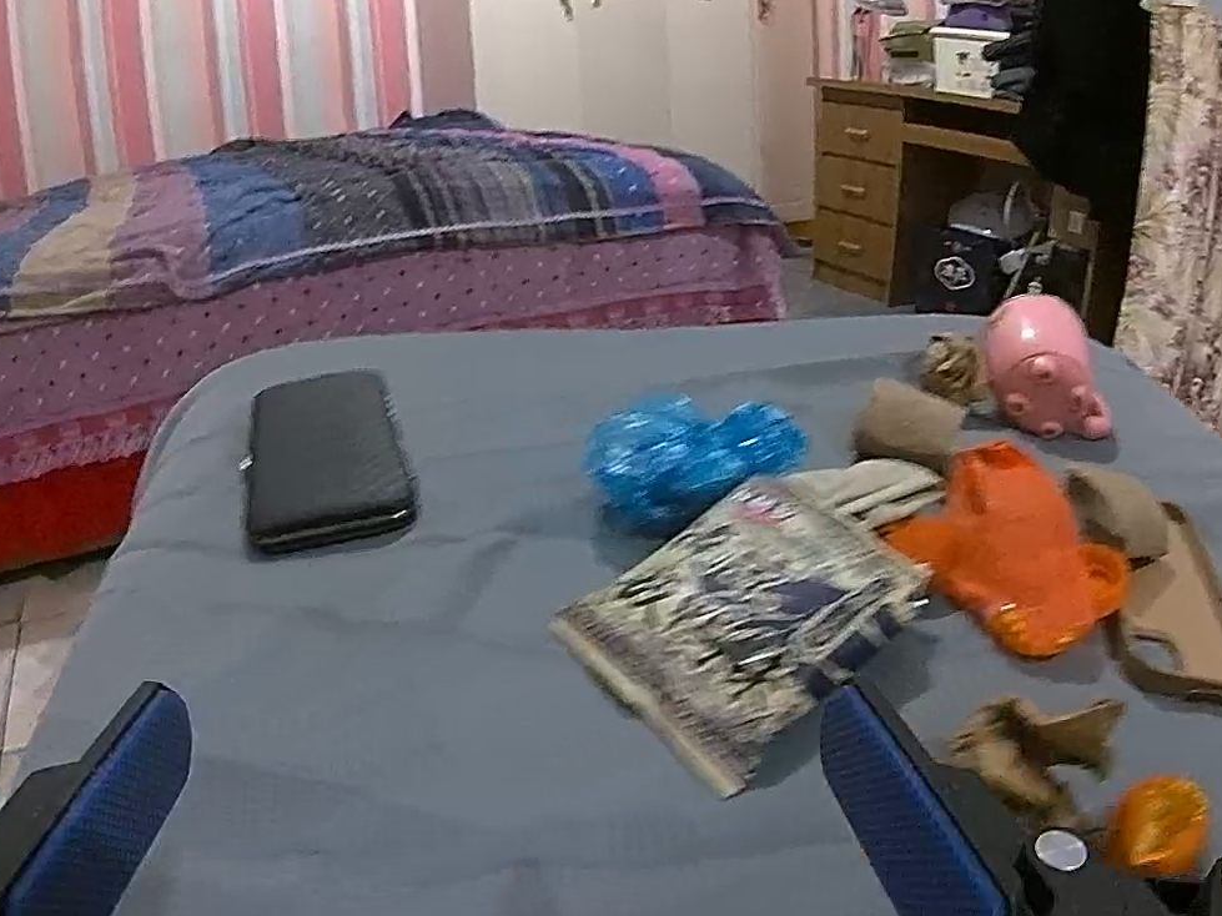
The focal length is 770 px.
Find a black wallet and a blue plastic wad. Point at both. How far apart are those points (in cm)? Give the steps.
Black wallet: pixel (327, 477), depth: about 36.2 cm
Blue plastic wad: pixel (673, 444), depth: about 32.3 cm
Offset in the image plane: about 15.6 cm
Depth offset = 36.2 - 32.3 = 3.9 cm
Total distance = sqrt(offset in the image plane^2 + depth offset^2) = sqrt(15.6^2 + 3.9^2) = 16.1 cm
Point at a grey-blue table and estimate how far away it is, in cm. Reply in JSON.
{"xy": [401, 801], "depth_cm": 21.8}
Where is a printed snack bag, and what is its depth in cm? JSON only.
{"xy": [747, 608], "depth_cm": 25.4}
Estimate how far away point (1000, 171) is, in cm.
190.2
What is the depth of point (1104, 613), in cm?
23.7
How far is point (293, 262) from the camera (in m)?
1.08
